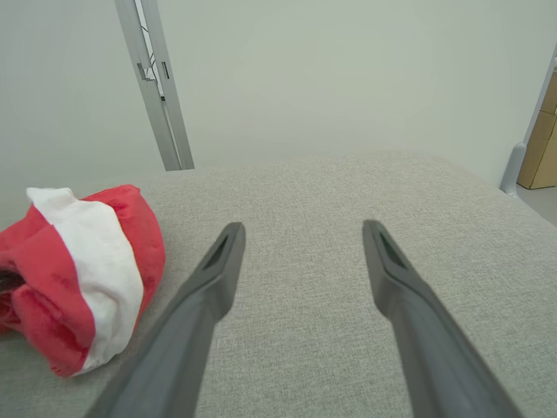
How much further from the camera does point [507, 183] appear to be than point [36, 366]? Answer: Just about 27.4 in.
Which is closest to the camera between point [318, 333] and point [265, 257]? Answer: The closer one is point [318, 333].
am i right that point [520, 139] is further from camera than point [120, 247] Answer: yes
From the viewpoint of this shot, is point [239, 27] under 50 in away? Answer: yes
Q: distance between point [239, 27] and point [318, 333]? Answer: Estimated: 25.5 in.
